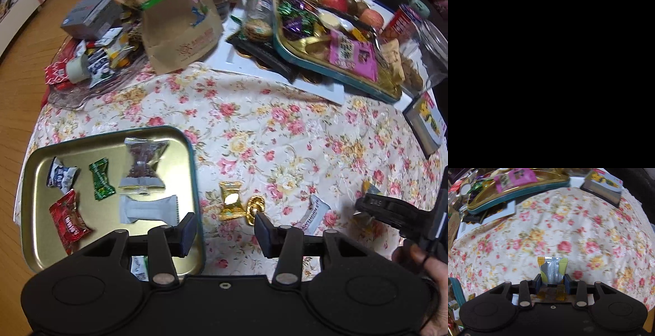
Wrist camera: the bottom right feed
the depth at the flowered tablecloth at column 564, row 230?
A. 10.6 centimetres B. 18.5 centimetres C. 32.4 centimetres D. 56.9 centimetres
B.
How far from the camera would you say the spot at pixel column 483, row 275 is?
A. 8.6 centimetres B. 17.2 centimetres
B.
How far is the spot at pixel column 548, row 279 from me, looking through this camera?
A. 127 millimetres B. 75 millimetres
A.
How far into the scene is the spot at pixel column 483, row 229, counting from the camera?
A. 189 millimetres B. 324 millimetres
A.
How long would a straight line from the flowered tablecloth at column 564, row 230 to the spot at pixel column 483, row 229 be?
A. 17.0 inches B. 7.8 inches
B.
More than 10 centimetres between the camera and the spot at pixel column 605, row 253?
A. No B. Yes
B.
